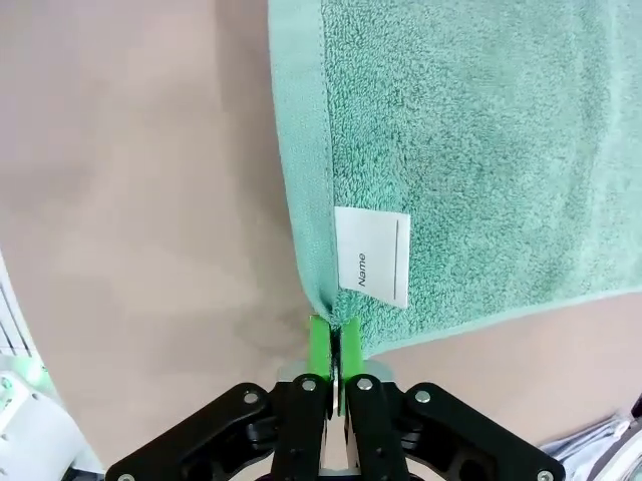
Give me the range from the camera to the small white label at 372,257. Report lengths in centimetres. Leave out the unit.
13.6
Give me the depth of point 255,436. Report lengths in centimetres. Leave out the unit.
9.4
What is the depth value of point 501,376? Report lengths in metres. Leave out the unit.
0.223
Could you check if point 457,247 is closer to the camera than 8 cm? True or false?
false
